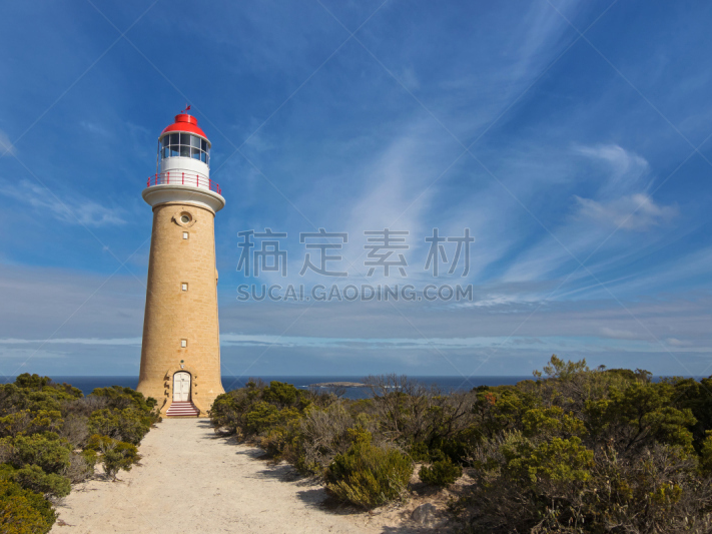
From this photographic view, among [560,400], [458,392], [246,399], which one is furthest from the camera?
[246,399]

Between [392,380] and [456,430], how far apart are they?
1.90m

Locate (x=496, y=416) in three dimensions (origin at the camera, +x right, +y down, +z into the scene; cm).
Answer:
(263, 280, 813)

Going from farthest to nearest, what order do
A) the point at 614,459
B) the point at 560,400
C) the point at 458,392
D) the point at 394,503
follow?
the point at 458,392
the point at 560,400
the point at 394,503
the point at 614,459

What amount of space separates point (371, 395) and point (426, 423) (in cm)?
190

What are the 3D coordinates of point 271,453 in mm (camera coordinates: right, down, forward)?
(-2345, 5183, 12028)

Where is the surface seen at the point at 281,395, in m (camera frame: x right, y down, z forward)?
(-2.83, 4.89, 16.50)

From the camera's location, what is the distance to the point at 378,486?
716cm

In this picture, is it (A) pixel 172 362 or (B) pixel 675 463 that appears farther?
(A) pixel 172 362

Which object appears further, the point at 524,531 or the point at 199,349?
the point at 199,349

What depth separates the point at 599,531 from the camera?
14.8 feet

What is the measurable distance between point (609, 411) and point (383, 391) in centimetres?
507

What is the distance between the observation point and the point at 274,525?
6.92 metres

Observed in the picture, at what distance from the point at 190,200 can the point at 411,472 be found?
57.6ft

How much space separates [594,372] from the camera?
39.7ft

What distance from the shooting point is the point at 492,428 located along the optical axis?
327 inches

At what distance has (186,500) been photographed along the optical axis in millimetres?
8235

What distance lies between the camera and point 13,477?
19.6 feet

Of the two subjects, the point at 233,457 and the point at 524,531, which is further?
the point at 233,457

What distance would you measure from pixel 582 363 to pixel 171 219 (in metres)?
18.0

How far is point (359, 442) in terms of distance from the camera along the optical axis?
8.44 metres

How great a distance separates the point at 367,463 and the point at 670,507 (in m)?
4.54

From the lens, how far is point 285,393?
1658cm
